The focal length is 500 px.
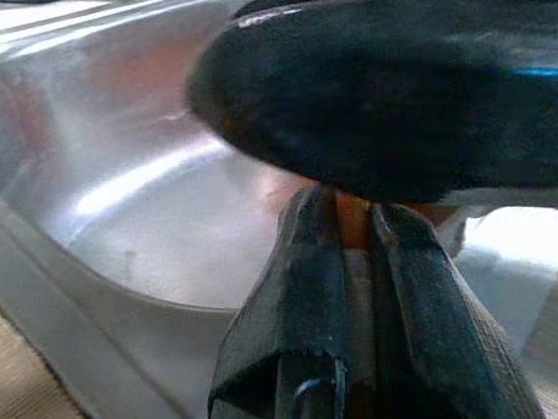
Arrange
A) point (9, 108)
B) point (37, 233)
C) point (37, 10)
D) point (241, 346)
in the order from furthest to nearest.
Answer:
1. point (37, 10)
2. point (9, 108)
3. point (37, 233)
4. point (241, 346)

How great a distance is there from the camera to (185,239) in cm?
48.3

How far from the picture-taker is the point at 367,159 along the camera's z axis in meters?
0.071

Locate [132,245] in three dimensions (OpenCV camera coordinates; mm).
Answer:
(-137, 34, 476)

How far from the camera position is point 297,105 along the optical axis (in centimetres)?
6.8

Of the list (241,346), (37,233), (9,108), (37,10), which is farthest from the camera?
(37,10)

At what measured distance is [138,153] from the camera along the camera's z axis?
524mm

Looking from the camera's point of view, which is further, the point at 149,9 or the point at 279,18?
the point at 149,9

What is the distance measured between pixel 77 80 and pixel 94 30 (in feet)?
0.153

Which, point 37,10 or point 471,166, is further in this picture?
point 37,10

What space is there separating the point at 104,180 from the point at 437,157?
47.1 cm

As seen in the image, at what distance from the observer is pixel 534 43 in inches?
2.46

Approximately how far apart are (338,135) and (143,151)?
1.594ft

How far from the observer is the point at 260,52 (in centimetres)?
6.8

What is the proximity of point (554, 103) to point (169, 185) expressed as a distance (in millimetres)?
493

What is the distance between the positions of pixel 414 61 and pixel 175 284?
1.335 feet

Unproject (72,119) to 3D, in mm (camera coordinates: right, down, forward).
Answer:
(-185, -81, 452)

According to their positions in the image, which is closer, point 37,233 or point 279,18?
point 279,18

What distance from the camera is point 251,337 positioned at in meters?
0.064

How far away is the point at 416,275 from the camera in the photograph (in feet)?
0.219

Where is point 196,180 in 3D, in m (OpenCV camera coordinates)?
(-0.089, -0.031, 0.542)

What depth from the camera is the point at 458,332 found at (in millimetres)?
60
